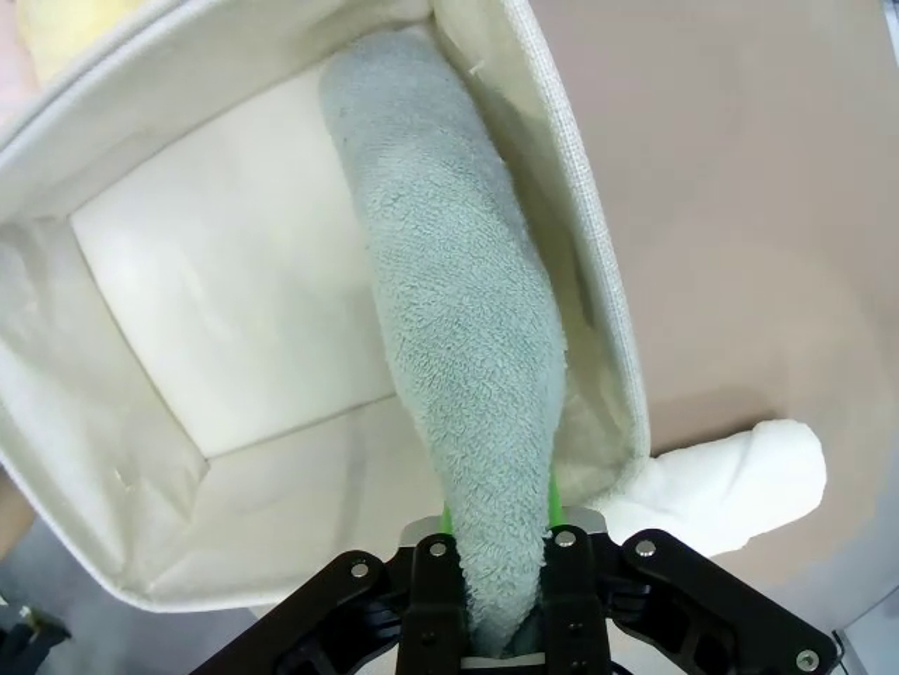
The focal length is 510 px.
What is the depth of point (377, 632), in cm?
10.1
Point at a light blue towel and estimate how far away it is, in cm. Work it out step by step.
Pixel: (464, 294)
Endpoints: (387, 358), (556, 310)
Size in the image = sqrt((556 - 387)**2 + (358 - 310)**2) = 176 px
True size ~ 4.6 cm
Depth = focal length * true size / size in the image = 510 * 4.6 / 176 = 13.3 cm
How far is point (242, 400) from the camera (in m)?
0.293
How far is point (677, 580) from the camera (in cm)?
8.8
